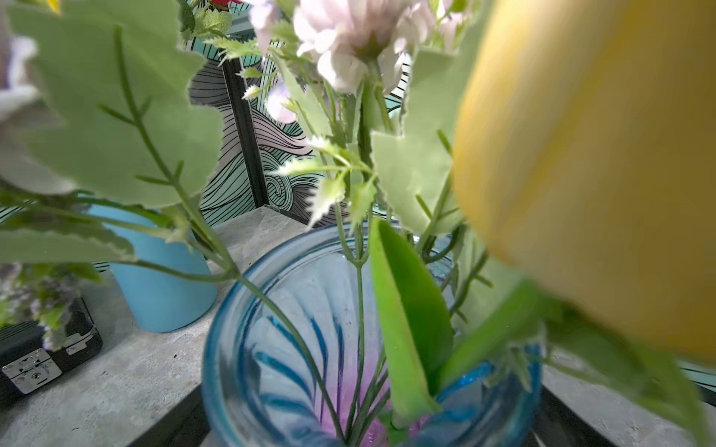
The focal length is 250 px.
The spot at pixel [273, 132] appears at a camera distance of 614 mm.
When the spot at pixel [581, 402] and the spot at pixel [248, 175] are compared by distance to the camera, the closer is the spot at pixel [581, 402].
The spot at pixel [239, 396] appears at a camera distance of 74 mm.
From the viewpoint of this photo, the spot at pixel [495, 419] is 66 mm away.
